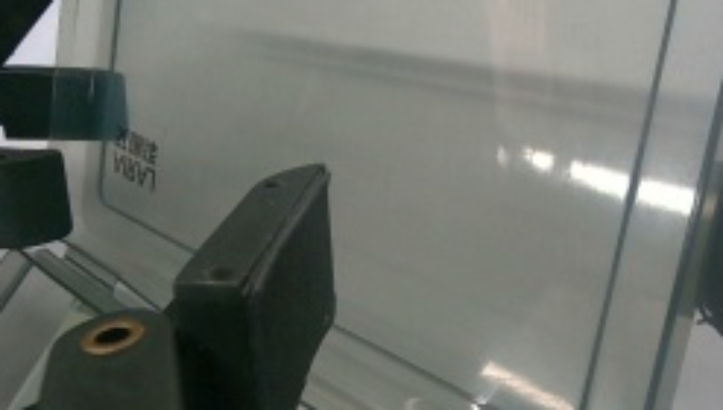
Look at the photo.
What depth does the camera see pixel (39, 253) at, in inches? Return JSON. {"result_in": 8.2}
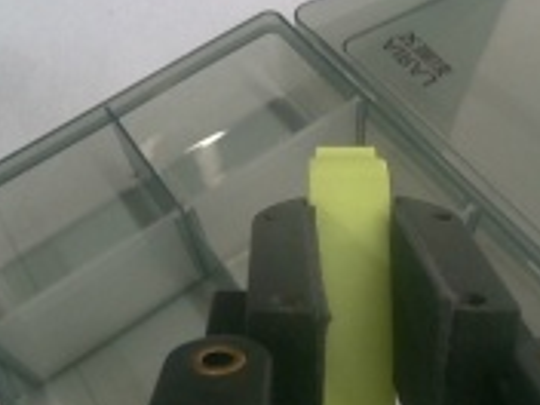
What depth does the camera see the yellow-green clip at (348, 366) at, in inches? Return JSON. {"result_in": 3.3}
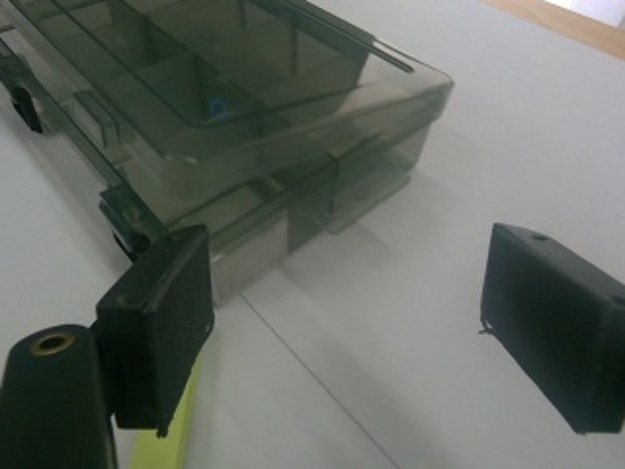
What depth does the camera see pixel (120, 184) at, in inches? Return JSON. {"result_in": 6.0}
